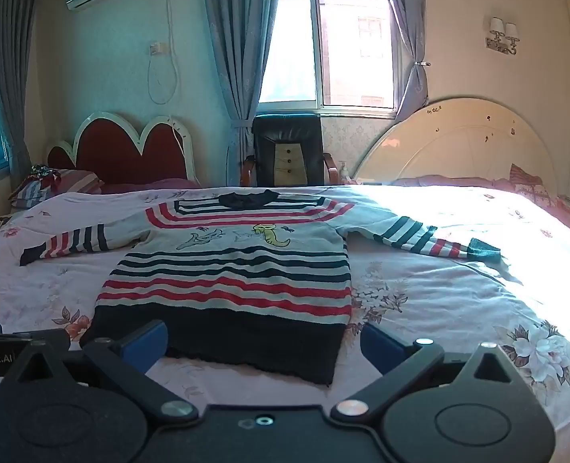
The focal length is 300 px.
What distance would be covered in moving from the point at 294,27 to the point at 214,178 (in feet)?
4.191

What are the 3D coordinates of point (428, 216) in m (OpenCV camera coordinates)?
(0.372, -0.044, 0.711)

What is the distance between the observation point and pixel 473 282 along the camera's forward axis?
453mm

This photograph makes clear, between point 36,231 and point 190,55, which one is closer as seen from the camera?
point 36,231

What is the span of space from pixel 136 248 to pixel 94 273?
4.30 inches

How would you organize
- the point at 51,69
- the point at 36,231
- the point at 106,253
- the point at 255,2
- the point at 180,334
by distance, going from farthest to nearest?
the point at 51,69, the point at 255,2, the point at 36,231, the point at 106,253, the point at 180,334

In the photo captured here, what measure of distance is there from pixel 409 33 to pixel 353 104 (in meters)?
0.696

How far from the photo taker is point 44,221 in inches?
28.43

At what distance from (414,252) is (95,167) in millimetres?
2406

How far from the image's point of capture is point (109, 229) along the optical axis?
674 mm

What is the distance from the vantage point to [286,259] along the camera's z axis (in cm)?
53.3

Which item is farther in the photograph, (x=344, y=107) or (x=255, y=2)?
(x=344, y=107)

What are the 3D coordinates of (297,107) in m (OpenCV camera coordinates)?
(0.098, -0.890, 2.006)

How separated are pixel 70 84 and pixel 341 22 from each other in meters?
2.215

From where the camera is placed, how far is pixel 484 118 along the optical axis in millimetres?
1798

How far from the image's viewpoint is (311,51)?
1.814 meters

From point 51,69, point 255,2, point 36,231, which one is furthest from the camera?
point 51,69

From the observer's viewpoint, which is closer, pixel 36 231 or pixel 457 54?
pixel 36 231

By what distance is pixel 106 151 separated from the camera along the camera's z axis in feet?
6.585

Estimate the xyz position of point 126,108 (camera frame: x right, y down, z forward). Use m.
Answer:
(-1.205, -0.982, 1.934)

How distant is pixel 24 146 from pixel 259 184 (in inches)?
80.54

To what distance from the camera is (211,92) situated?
1.920m

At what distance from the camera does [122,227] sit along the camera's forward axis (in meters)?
0.690
